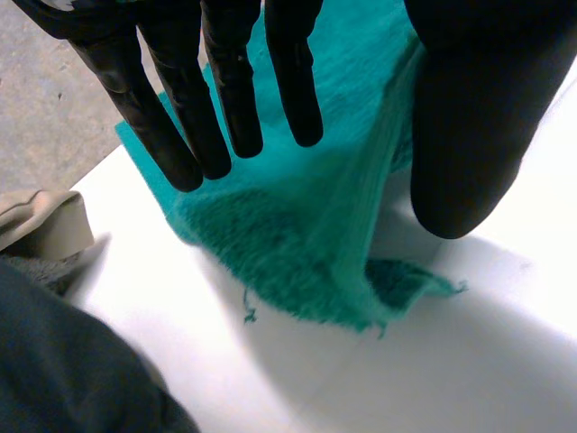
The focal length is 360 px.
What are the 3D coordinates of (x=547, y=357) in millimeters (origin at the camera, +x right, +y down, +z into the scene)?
(72, 39, 98)

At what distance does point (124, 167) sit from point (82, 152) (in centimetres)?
14.6

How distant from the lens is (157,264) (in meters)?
0.223

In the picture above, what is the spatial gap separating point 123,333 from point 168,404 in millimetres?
68

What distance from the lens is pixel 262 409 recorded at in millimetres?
122

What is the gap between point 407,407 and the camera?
0.341ft

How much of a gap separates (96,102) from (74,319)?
47.6 cm

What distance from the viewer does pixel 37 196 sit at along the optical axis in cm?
22.3

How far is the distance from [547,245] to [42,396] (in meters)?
0.173

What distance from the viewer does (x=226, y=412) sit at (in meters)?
0.127

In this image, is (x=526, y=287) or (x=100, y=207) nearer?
(x=526, y=287)

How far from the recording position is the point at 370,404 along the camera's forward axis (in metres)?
0.109

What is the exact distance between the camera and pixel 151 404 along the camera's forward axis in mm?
126

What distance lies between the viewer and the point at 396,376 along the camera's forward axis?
0.364ft

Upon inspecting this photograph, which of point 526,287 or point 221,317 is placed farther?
point 221,317

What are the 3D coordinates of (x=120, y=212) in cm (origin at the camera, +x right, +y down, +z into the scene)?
(-15.4, -0.6, 32.2)

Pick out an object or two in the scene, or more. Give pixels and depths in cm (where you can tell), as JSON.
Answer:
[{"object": "beige cloth", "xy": [35, 221], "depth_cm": 20.9}, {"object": "towel", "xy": [298, 244]}]

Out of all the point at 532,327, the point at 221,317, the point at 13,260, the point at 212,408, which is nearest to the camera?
the point at 532,327
